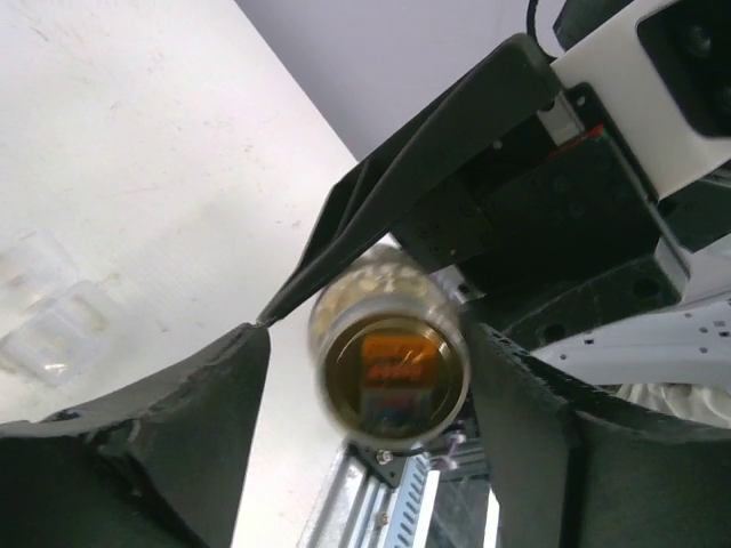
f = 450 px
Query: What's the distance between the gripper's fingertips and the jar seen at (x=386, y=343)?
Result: Approximately 4cm.
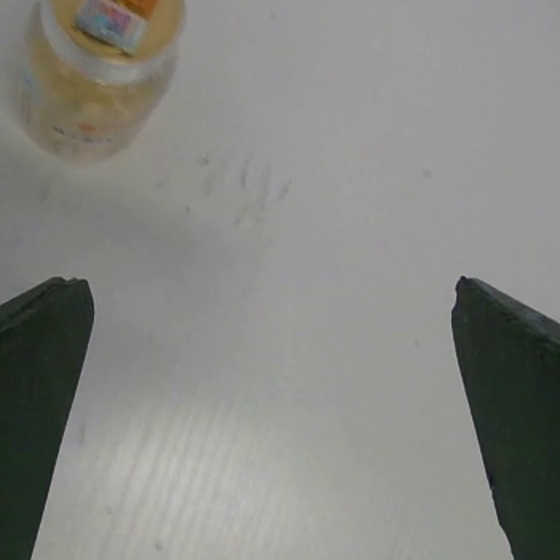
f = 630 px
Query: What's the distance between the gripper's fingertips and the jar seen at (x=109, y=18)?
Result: Approximately 9cm.
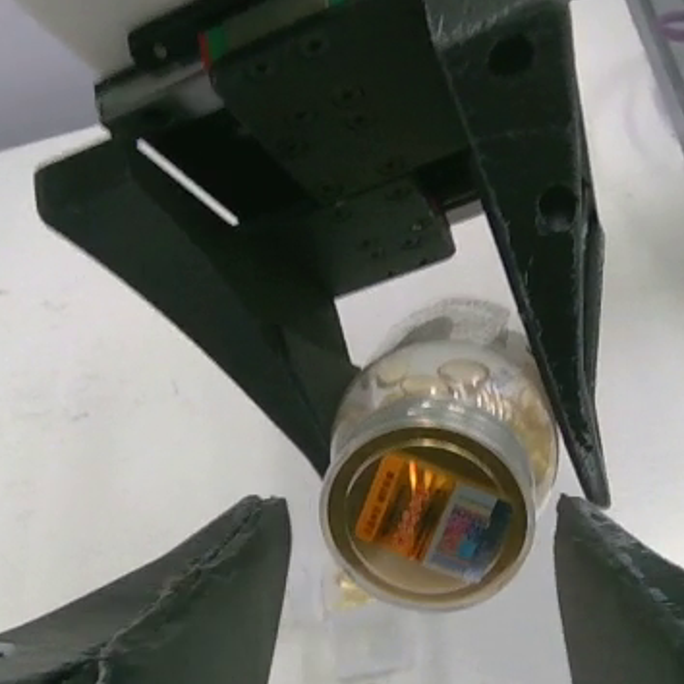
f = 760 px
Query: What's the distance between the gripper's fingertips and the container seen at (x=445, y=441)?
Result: Approximately 2cm.
